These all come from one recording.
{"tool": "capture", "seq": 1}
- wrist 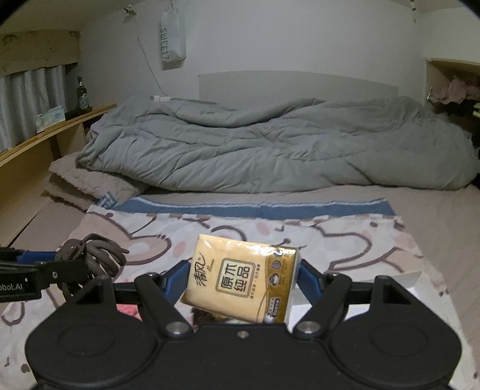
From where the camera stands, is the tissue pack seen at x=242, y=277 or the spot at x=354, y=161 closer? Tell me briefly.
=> The tissue pack seen at x=242, y=277, it seems.
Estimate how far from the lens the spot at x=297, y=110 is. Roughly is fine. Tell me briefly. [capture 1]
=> Close to 98 cm.
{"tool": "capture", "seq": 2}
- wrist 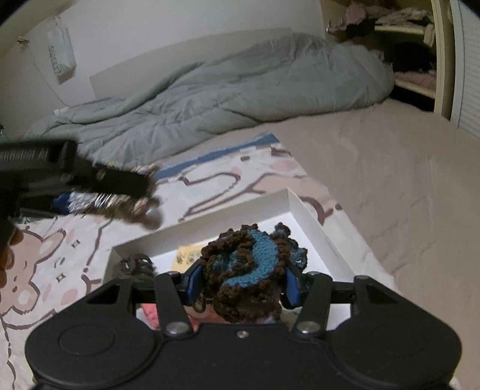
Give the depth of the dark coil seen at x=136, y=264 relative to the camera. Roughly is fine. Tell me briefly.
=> Maybe 29 cm.
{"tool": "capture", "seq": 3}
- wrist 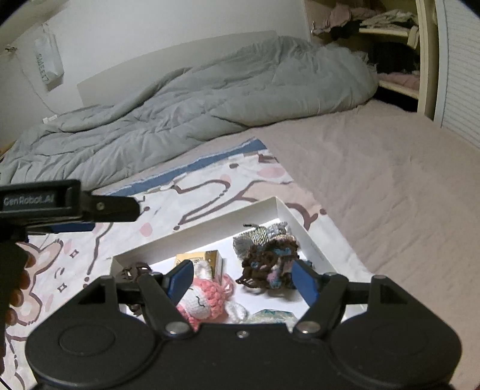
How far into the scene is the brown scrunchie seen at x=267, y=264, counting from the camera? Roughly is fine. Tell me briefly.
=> Depth: 27 cm.
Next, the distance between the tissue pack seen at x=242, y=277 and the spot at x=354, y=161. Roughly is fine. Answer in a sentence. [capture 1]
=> I'd say 75 cm.
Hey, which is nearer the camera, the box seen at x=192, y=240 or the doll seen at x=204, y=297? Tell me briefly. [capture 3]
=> Closer: the doll
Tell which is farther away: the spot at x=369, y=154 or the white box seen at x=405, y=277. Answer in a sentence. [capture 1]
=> The spot at x=369, y=154 is farther.
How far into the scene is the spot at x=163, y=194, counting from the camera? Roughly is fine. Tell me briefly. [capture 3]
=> Roughly 54 cm.
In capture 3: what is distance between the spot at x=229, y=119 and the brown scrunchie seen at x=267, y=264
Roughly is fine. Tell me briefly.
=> 61 cm
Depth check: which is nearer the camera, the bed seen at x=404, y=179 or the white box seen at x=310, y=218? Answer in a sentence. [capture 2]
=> I'd say the white box.
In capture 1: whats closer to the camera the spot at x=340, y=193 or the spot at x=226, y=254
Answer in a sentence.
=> The spot at x=226, y=254 is in front.
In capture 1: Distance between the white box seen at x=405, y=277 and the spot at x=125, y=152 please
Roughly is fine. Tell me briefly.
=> About 89 cm.
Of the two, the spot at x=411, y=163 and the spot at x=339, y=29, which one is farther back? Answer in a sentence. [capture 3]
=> I'd go with the spot at x=339, y=29.
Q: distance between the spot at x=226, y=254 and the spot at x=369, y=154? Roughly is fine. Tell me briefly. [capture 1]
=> Around 80 cm.
